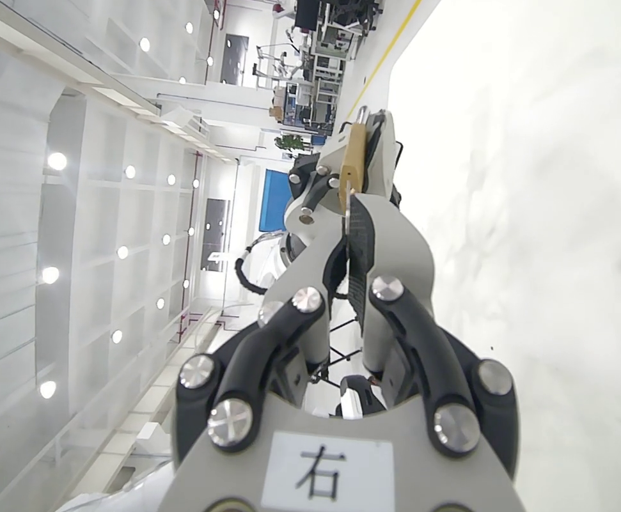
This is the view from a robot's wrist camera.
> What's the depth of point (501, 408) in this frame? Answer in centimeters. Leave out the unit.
7.8
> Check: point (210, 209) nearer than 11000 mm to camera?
Yes.
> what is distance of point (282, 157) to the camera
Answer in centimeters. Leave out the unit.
679.5
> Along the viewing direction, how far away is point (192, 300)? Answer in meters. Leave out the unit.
7.365
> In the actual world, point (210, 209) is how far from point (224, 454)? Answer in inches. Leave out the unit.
293.5
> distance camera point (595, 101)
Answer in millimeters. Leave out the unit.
174
